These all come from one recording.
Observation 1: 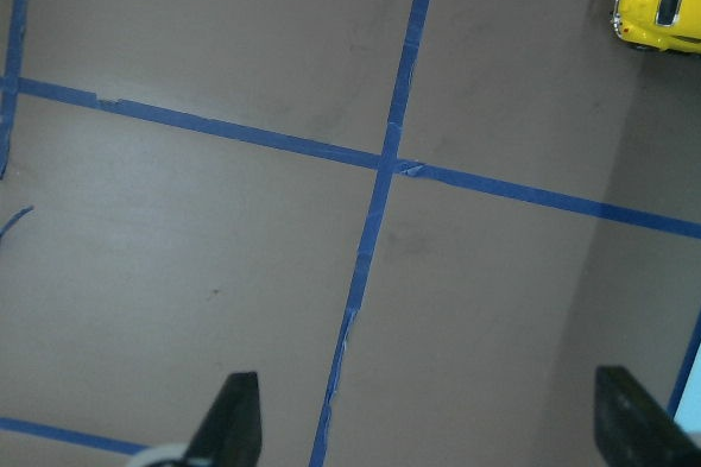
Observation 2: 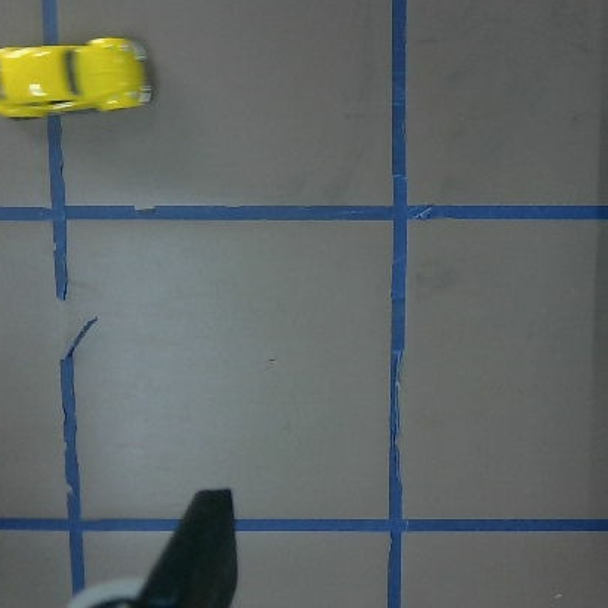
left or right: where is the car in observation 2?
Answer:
left
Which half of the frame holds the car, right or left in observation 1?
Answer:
right
